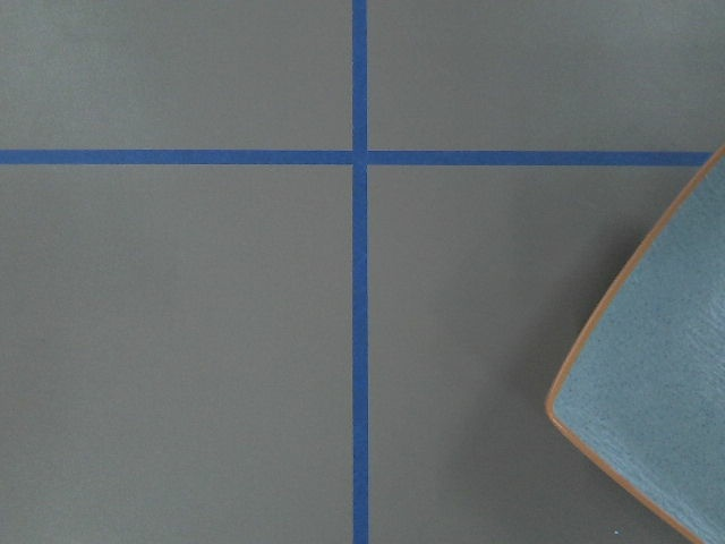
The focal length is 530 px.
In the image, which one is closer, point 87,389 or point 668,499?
point 668,499

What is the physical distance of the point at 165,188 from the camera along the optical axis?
355 mm

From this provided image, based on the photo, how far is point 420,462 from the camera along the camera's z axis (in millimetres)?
344

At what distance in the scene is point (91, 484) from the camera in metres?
0.340

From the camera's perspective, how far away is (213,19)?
364 millimetres

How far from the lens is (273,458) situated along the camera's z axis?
13.51 inches

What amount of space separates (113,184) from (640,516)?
413 millimetres

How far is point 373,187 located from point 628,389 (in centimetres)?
19.8

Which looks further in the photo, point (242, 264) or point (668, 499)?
point (242, 264)

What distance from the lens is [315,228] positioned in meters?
0.354

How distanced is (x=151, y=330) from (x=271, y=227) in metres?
0.104

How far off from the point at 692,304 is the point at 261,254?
0.269 metres

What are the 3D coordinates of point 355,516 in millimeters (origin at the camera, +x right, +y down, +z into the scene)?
(-5, 157, 342)

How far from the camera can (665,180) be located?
14.16 inches

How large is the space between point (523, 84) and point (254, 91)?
18.6 centimetres

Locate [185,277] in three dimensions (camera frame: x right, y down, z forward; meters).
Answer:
(-0.118, 0.002, 0.351)

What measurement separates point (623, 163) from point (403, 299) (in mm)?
178

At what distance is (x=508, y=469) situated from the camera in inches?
13.57

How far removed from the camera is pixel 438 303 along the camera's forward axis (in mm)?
352

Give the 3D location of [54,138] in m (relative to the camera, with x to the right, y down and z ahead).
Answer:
(-0.209, -0.092, 0.356)
